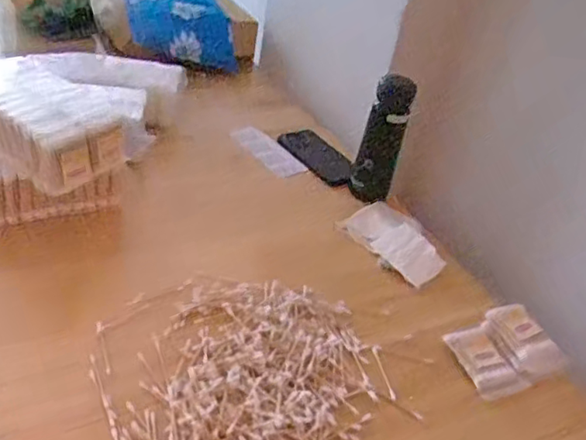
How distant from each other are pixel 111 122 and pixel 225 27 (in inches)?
21.25

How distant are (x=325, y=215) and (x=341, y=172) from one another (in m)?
0.10

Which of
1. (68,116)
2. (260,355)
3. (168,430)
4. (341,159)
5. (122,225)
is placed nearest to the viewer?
(168,430)

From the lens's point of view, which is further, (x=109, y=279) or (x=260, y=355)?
(x=109, y=279)

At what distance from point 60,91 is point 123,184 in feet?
0.48

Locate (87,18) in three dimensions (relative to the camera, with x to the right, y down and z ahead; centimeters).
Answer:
(-41.9, -41.1, 120.5)

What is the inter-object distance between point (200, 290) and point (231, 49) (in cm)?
64.0

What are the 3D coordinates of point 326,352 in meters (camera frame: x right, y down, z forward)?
(0.036, 0.143, 0.633)

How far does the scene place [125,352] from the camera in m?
0.60

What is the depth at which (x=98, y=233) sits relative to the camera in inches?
29.50

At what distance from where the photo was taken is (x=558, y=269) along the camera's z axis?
671mm

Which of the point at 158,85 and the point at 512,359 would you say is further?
the point at 158,85

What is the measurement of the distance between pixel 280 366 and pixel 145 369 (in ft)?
0.44

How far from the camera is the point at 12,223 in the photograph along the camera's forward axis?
0.73m

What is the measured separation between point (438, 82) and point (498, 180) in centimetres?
17.8

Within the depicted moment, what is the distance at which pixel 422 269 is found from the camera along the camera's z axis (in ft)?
2.42

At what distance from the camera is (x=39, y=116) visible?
0.67 metres

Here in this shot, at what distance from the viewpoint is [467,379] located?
0.63 m

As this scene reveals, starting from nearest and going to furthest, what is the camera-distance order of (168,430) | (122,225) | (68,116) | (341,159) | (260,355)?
(168,430)
(260,355)
(68,116)
(122,225)
(341,159)

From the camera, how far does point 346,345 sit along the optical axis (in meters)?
0.64

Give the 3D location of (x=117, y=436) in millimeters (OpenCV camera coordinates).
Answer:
(-157, 194, 529)

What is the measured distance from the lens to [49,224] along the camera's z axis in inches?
29.32

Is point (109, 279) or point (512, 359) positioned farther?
point (109, 279)
